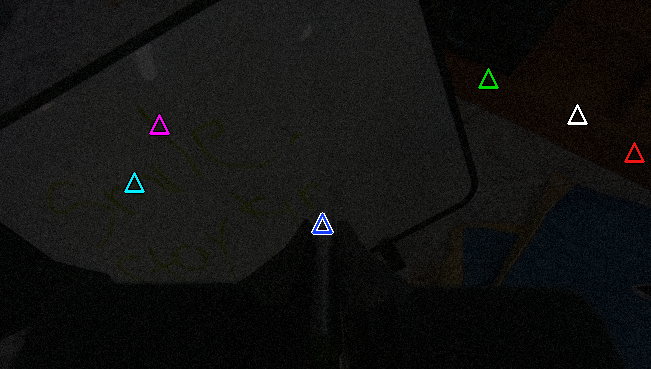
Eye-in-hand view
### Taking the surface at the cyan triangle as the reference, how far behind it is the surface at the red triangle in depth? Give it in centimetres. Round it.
3 centimetres

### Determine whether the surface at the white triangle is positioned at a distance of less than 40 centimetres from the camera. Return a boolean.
true

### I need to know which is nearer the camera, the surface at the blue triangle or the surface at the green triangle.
the surface at the blue triangle

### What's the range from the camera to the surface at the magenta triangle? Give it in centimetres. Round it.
20 centimetres

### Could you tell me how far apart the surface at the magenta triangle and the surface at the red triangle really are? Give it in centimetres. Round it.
33 centimetres

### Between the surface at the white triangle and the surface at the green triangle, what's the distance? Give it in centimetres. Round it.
7 centimetres

